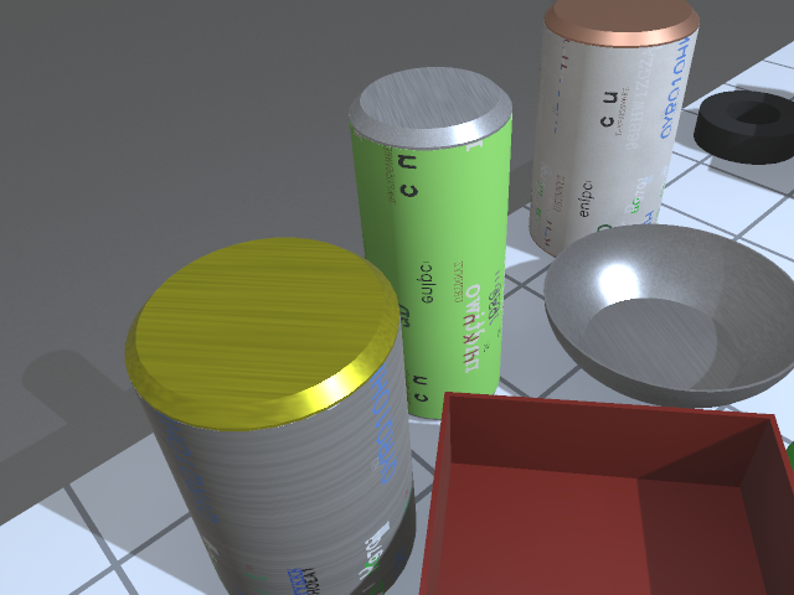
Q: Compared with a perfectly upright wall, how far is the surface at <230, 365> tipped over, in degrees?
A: 90°
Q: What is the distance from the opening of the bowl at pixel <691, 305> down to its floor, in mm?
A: 29mm
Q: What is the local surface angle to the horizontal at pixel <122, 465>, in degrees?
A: 0°
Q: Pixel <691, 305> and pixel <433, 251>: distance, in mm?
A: 157mm
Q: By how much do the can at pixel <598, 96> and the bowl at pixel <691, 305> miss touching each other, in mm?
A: 11mm
